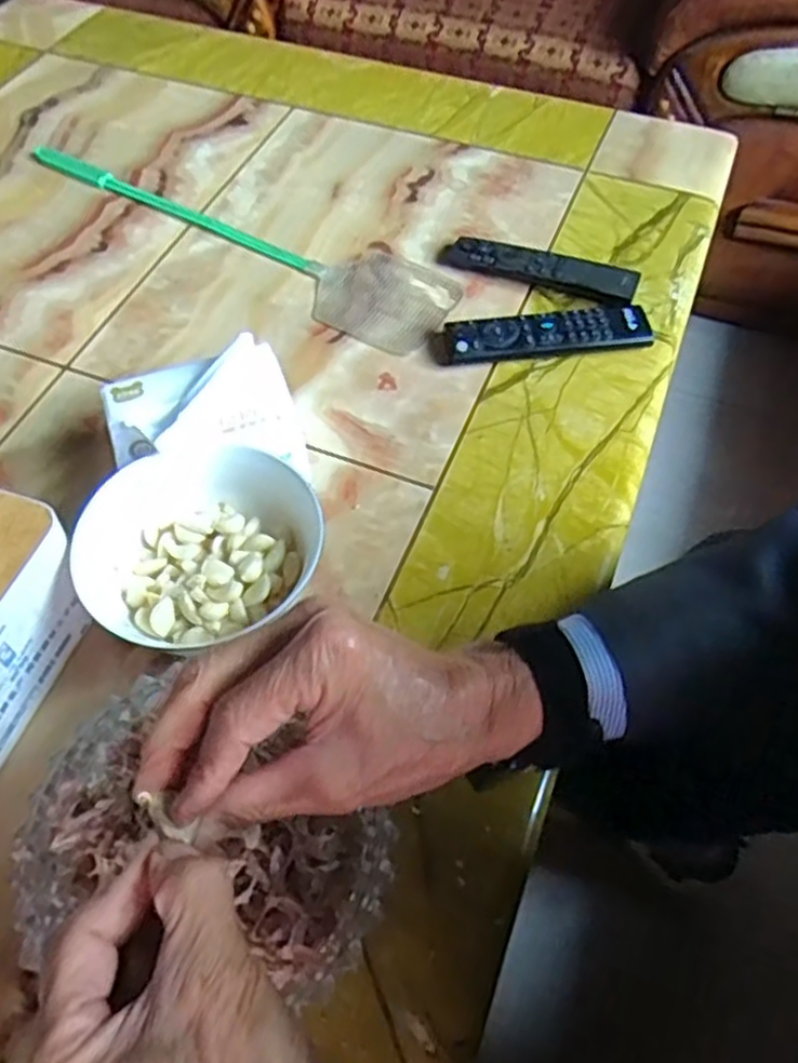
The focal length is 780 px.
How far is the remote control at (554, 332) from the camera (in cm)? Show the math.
Edges: (428, 347), (650, 323)
Actual span parallel to the image plane ≈ 17.7 cm
Span in pixels = √((650 - 428)² + (347 - 323)²) = 223 px
Distance from the camera = focal length · actual span / span in pixels = 780 · 17.7 / 223 = 61.9 cm
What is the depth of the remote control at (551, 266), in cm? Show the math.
Edges: (443, 247), (636, 291)
Actual span parallel to the image plane ≈ 16.7 cm
Span in pixels = √((636 - 443)² + (291 - 247)²) = 198 px
Distance from the camera = focal length · actual span / span in pixels = 780 · 16.7 / 198 = 65.8 cm
